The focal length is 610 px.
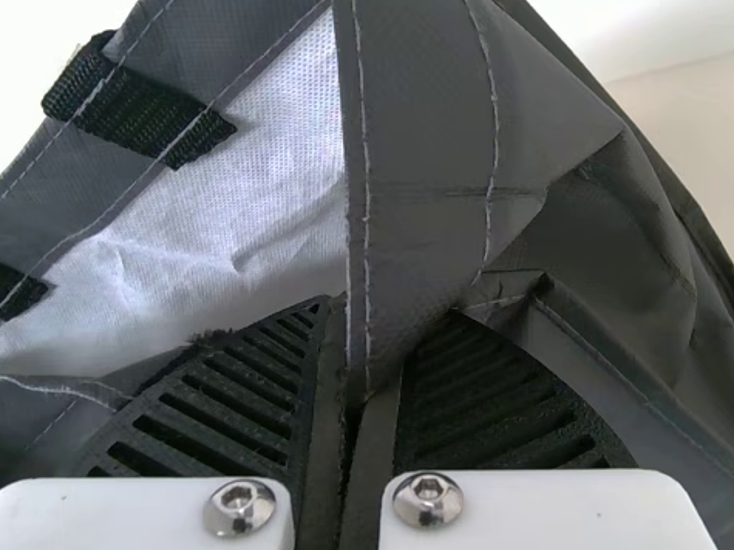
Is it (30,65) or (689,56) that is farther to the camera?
(30,65)

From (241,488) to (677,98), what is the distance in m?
0.510

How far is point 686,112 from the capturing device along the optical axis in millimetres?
460

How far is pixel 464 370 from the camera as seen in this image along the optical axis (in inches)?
3.83

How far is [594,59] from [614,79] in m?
0.033

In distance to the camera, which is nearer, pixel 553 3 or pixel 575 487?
pixel 575 487

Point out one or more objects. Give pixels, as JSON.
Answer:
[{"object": "bag", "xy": [434, 139]}]

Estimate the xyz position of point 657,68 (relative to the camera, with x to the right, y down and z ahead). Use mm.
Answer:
(243, -173, 488)

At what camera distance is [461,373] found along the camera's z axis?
0.317ft

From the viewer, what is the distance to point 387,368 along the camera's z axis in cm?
10.3

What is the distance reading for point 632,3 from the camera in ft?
1.417

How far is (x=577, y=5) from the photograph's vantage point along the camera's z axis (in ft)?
1.487

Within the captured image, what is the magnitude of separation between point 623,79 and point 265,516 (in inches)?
21.64

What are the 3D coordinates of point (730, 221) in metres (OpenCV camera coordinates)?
(0.254, -0.037, 0.405)

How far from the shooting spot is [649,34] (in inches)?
17.94

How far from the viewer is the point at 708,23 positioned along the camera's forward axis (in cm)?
42.5

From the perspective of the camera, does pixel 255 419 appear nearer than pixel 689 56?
Yes
